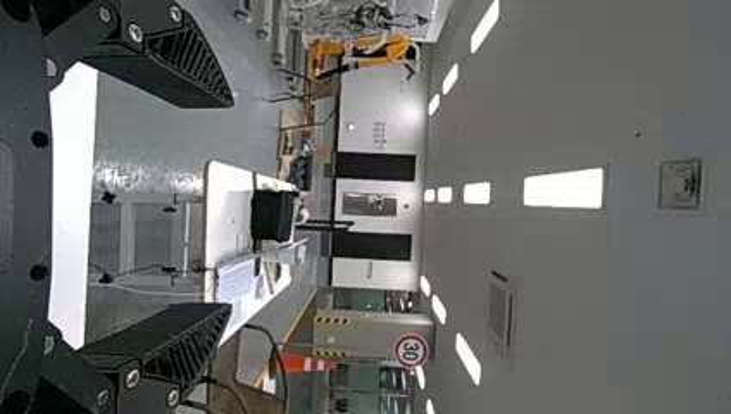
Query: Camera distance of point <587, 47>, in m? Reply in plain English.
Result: Measured from the camera, point <587, 47> is 2.7 m away.
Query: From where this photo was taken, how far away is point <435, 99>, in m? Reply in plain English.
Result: From where the picture was taken, point <435, 99> is about 8.6 m away.
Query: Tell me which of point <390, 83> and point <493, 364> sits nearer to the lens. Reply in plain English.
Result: Of the two, point <390, 83> and point <493, 364>, the one nearest the camera is point <493, 364>.
